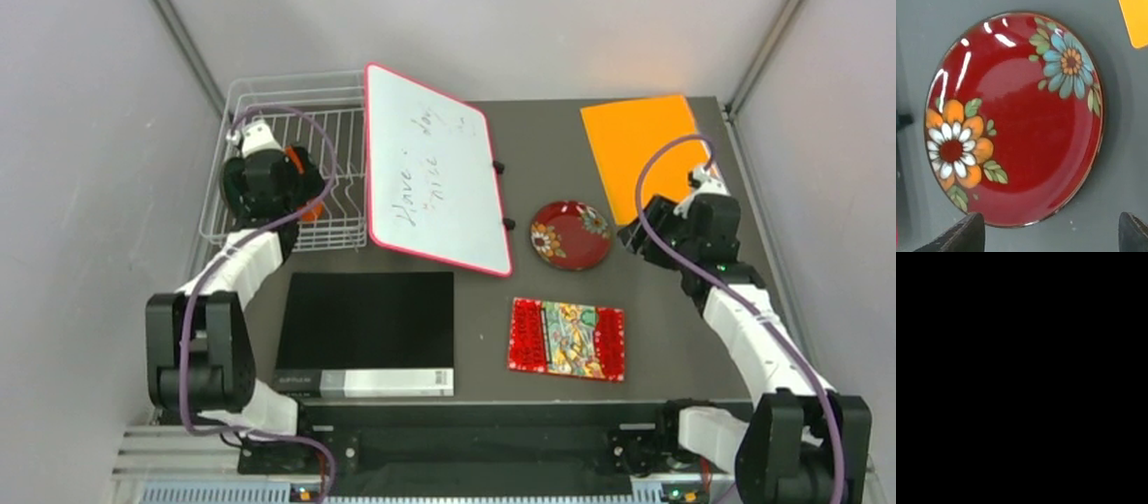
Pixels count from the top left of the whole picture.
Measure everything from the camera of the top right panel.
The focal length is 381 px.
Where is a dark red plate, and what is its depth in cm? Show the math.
Pixel: (1014, 120)
Edges: (1014, 12), (1014, 226)
Apparent size = 226 − 12 = 214 px
Actual size ≈ 15.4 cm
Depth = focal length × actual size ÷ apparent size = 381 × 15.4 ÷ 214 = 27.4 cm
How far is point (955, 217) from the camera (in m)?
0.32
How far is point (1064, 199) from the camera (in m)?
0.26
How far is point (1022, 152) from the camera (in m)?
0.28
